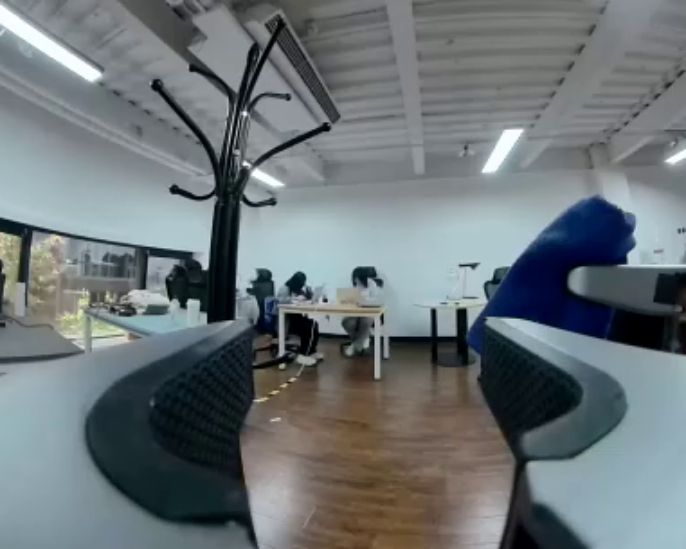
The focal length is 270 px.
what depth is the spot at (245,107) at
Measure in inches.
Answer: Approximately 19.3 in.
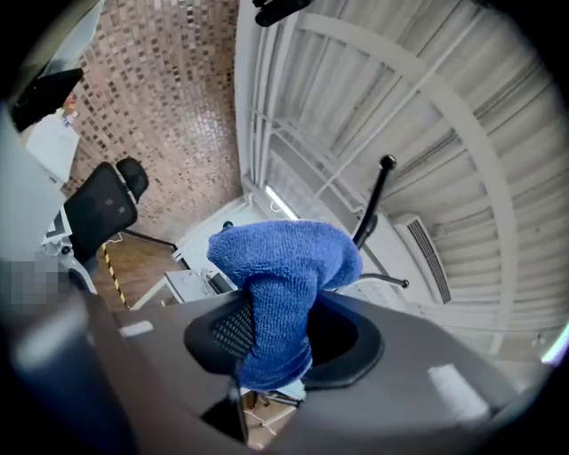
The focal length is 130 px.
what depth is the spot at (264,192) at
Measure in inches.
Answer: Approximately 114.8 in.
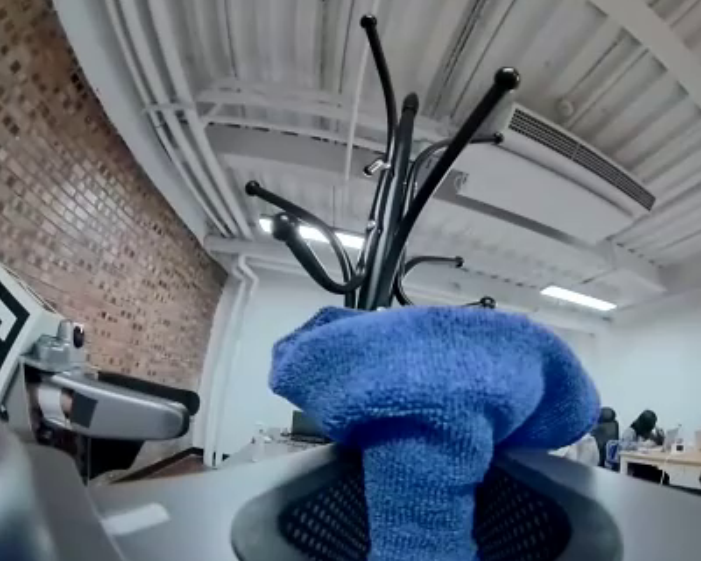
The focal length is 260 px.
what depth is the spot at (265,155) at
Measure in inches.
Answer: Approximately 77.9 in.
